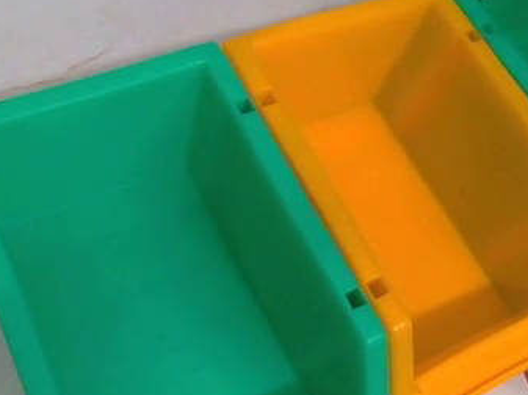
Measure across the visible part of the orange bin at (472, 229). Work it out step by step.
Real span ~ 18.1 cm
Edges: (363, 2), (521, 371)
Span in the image = sqrt((521 - 363)**2 + (371 - 2)**2) = 401 px
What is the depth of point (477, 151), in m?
0.30
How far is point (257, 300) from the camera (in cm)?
29.6
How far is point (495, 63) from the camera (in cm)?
28.0
